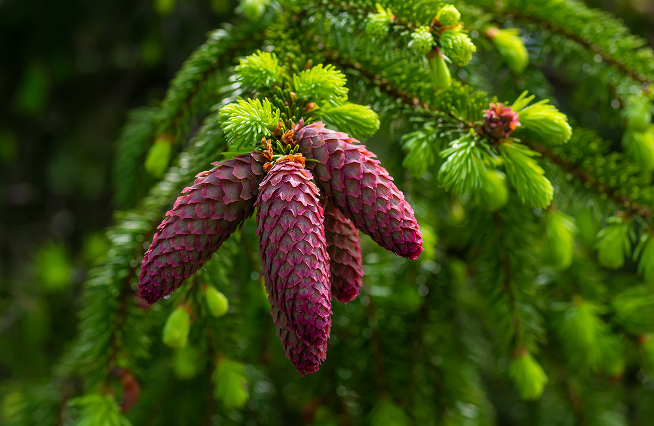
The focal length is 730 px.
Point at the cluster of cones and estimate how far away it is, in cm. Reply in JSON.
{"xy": [290, 230], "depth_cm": 28.5}
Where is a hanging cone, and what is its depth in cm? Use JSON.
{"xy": [295, 262], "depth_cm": 28.2}
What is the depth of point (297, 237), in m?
0.284
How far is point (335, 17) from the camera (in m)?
0.382
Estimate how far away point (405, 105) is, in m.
0.384
